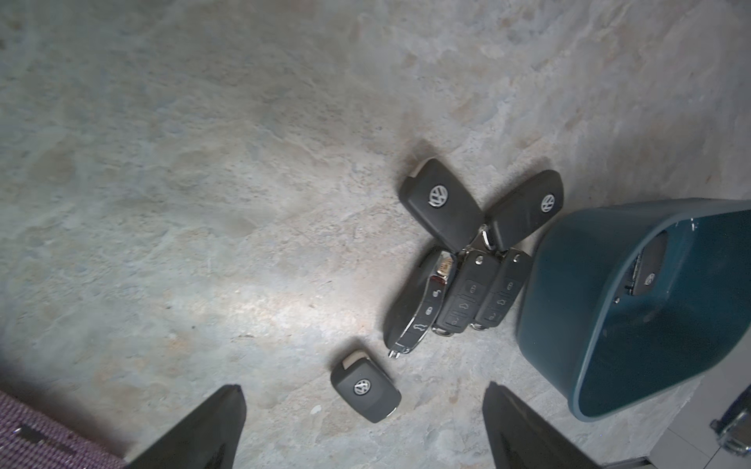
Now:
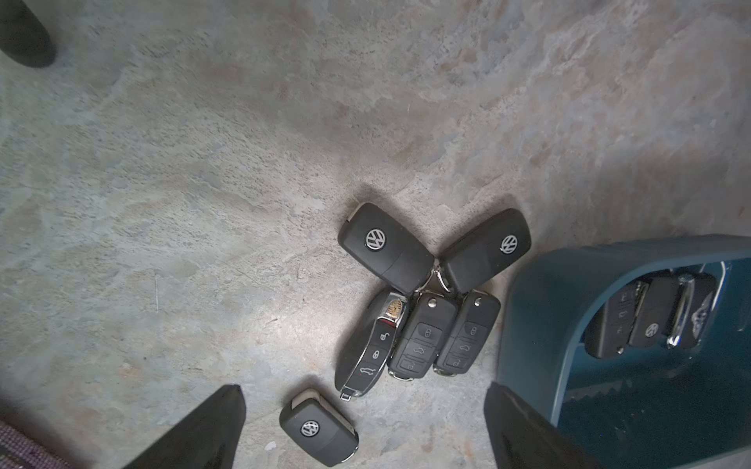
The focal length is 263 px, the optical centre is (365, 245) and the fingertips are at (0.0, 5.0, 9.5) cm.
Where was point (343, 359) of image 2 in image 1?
[394, 318]
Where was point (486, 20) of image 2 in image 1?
out of view
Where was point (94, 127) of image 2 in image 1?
[144, 55]
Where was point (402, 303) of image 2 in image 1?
[452, 260]
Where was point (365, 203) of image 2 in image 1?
[430, 159]
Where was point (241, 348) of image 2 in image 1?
[294, 312]
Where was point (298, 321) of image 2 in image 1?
[351, 282]
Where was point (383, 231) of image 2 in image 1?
[446, 187]
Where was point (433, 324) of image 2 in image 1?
[478, 280]
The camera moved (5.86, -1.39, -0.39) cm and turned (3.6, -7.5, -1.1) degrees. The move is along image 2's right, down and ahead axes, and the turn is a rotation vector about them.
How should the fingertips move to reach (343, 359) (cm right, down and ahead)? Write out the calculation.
Match in image 1: (394, 318)
Lens distortion: small
With the camera's turn undone = (394, 318) rotated by (-3.6, 7.5, 1.1) degrees = (429, 339)
Disparity in x = 429 - 343 = 86 px
Pixels from centre = 429 - 365 = 64 px
Depth = (focal length * move right - pixels from centre * move ahead) / disparity = (263 * 5.86 - 64 * (-0.39)) / 86 = (1541.18 - (-24.96)) / 86 = 1566.14 / 86 = 18.2 cm
Right of the camera ~ -1.5 cm
Down from the camera ~ 7.3 cm
From the fingertips = (right, down, depth) - fingertips = (-1.5, 7.3, 18.2) - (0.0, 5.0, 9.5) = (-1.5, 2.3, 8.7) cm
Between the fingers? no
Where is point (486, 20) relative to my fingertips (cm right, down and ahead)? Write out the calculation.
Match in image 1: out of view, so can't triangulate
Depth by eye ~ 15.1 cm
Right of the camera ~ 7.0 cm
Down from the camera ~ -12.2 cm
From the fingertips = (right, down, depth) - fingertips = (7.0, -12.2, 15.1) - (0.0, 5.0, 9.5) = (7.0, -17.2, 5.6) cm
Between the fingers? no
